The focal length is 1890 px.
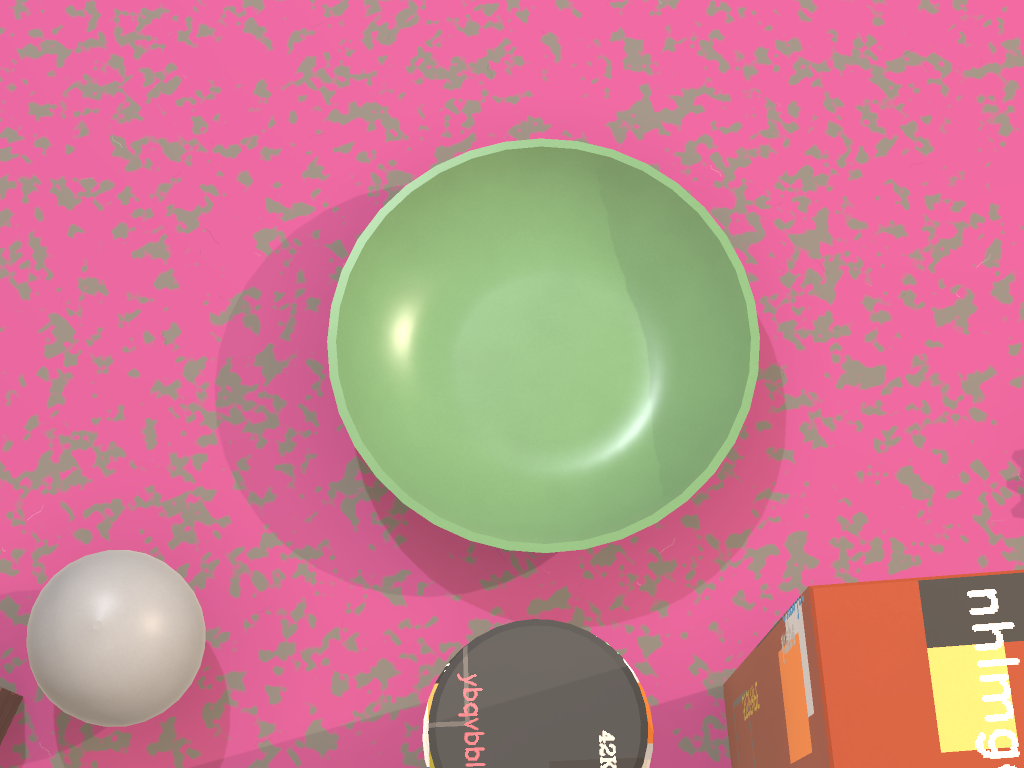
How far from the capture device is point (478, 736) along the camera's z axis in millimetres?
483

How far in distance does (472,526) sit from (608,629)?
0.060 meters

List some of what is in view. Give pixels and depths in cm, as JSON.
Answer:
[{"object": "ball", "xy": [115, 638], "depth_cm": 58.2}]

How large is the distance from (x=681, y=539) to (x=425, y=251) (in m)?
0.134

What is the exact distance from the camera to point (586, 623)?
0.638 metres

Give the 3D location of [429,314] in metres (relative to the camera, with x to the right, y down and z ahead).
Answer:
(-0.029, -0.024, 0.662)

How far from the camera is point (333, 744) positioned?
628mm

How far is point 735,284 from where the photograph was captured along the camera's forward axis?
64.1 centimetres

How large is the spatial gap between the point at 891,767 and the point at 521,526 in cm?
22.3

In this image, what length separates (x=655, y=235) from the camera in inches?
25.95

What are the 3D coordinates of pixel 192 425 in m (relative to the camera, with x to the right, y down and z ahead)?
(-0.111, 0.014, 0.658)

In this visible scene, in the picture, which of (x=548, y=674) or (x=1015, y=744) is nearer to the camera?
(x=1015, y=744)

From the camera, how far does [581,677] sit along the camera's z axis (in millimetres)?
486

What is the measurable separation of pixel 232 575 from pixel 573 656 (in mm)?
191

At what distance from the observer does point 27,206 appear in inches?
26.78

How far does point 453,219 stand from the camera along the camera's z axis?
0.662 metres

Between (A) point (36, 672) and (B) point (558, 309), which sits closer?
(A) point (36, 672)

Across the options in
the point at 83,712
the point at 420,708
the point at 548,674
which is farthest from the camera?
the point at 420,708
